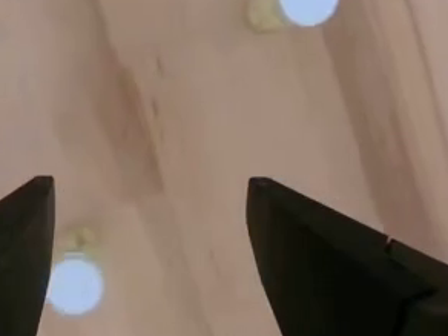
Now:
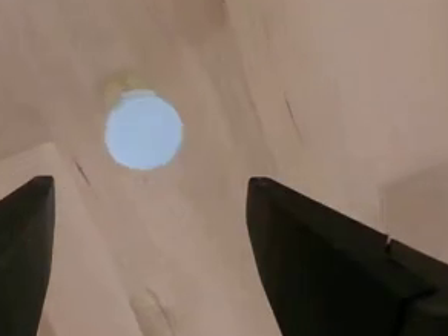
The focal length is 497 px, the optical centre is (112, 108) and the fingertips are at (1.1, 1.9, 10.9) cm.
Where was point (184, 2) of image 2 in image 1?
[128, 171]
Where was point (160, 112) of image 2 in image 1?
[87, 273]
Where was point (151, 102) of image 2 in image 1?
[80, 265]
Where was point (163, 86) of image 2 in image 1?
[110, 237]
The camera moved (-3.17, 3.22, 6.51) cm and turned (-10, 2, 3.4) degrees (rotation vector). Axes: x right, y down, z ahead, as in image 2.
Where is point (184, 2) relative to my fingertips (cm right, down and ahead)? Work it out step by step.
In image 1: (128, 171)
Lens distortion: small
Without the rotation = (128, 171) rotated by (10, -2, -3.4) degrees = (112, 83)
Parallax in y = 83 - 2 = 81 px
Pixels from centre = 83 - 108 = -25 px
Depth = (focal length * move down - pixels from centre * move ahead) / parallax = (497 * 3.22 - (-25) * 6.51) / 81 = (1600.34 - (-162.75)) / 81 = 1763.09 / 81 = 21.8 cm
Right of the camera = (x - centre x) * depth / focal length = (184 - 112) * 21.8 / 497 = 3.2 cm
Down from the camera = (y - centre y) * depth / focal length = (2 - 108) * 21.8 / 497 = -4.6 cm
Offset = (right, down, depth) - fingertips = (3.2, -4.6, 21.8) - (1.1, 1.9, 10.9) = (2.1, -6.5, 10.9) cm
If I closed now, would that point be between the fingertips? no
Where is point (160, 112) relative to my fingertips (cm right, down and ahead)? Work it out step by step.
In image 1: (87, 273)
Lens distortion: small
Without the rotation = (87, 273) rotated by (10, -2, -3.4) degrees = (78, 183)
Parallax in x = 78 - 160 = -82 px
Pixels from centre = 78 - 112 = -34 px
Depth = (focal length * move right - pixels from centre * move ahead) / parallax = (497 * (-3.17) - (-34) * 6.51) / (-82) = (-1575.49 - (-221.34)) / (-82) = -1354.15 / (-82) = 16.5 cm
Right of the camera = (x - centre x) * depth / focal length = (160 - 112) * 16.5 / 497 = 1.6 cm
Down from the camera = (y - centre y) * depth / focal length = (112 - 108) * 16.5 / 497 = 0.1 cm
Offset = (right, down, depth) - fingertips = (1.6, 0.1, 16.5) - (1.1, 1.9, 10.9) = (0.5, -1.8, 5.6) cm
If I closed now, would that point be between the fingertips? no
